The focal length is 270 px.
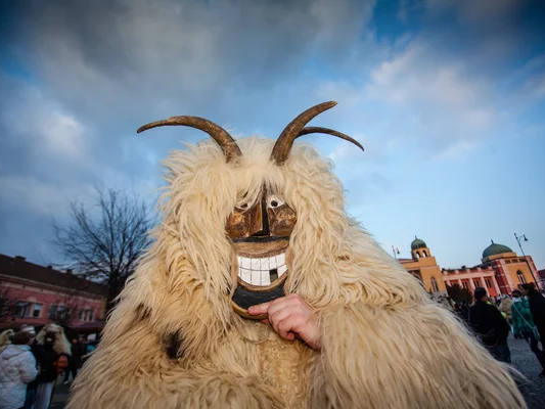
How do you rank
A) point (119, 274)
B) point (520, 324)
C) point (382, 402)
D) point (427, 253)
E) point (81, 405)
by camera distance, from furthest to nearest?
1. point (427, 253)
2. point (119, 274)
3. point (520, 324)
4. point (81, 405)
5. point (382, 402)

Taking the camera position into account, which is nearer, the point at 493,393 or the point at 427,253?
the point at 493,393

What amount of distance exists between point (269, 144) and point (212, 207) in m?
0.51

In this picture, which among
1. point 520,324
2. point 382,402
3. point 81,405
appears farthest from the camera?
point 520,324

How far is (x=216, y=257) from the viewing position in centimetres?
125

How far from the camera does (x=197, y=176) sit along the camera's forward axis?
4.48 feet

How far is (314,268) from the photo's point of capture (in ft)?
3.99

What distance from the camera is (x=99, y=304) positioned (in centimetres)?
3409

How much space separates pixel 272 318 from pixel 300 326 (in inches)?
4.4

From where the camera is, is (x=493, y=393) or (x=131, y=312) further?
(x=131, y=312)

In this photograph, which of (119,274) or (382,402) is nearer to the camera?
(382,402)

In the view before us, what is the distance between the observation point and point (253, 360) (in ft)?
3.86

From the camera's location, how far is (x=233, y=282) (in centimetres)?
126

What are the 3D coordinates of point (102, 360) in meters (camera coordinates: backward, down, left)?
(-1.09, 0.64, 0.70)

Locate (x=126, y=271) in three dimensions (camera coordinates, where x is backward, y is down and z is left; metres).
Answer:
(-10.28, 2.61, 5.70)

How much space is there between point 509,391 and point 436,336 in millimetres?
286

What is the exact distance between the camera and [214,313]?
1.19m

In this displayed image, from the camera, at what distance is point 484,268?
5398cm

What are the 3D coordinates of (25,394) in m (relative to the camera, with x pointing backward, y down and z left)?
(-3.86, 2.79, 3.64)

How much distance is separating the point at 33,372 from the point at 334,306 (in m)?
5.15

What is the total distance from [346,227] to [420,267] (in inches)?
2240

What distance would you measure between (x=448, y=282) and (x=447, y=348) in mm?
63442

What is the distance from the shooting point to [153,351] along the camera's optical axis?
1104mm
